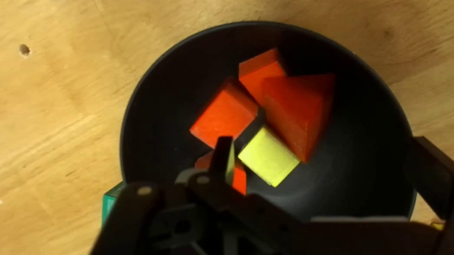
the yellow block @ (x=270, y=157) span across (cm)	3.6
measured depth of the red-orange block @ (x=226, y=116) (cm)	20.5
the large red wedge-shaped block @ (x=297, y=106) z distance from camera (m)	0.191
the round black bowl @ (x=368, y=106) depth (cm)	19.3
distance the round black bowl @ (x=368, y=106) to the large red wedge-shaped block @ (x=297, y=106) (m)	0.044
